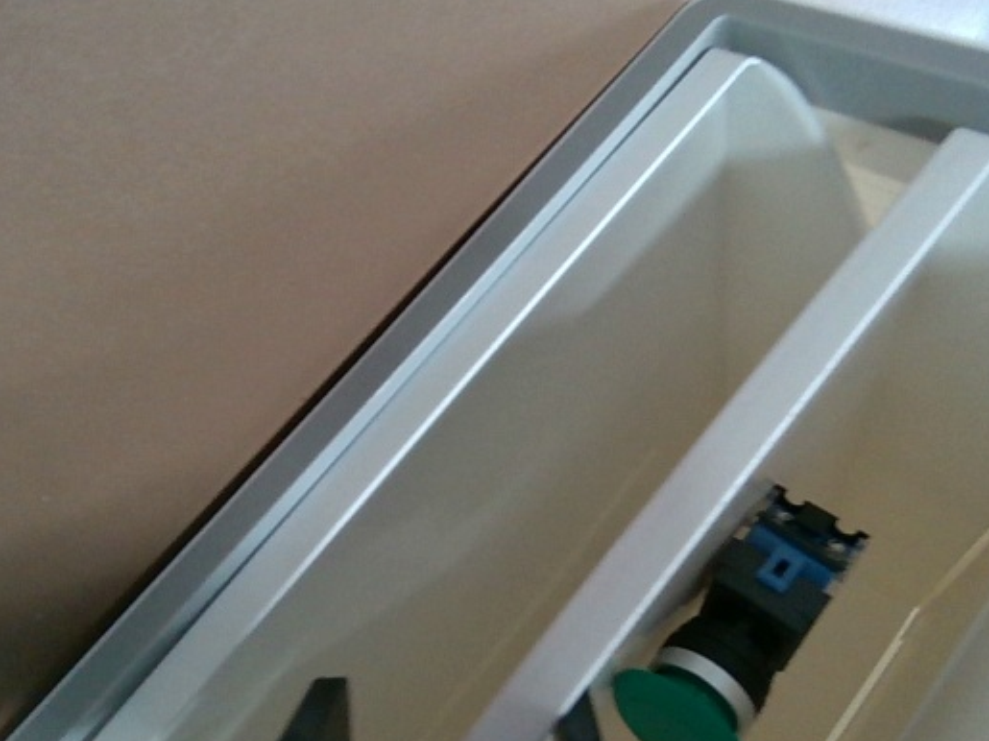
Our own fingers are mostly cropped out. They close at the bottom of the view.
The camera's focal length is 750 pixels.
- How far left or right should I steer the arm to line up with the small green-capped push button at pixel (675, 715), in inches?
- right 2.2 in
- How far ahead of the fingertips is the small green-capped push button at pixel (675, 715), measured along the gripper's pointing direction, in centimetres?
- 2.4 cm
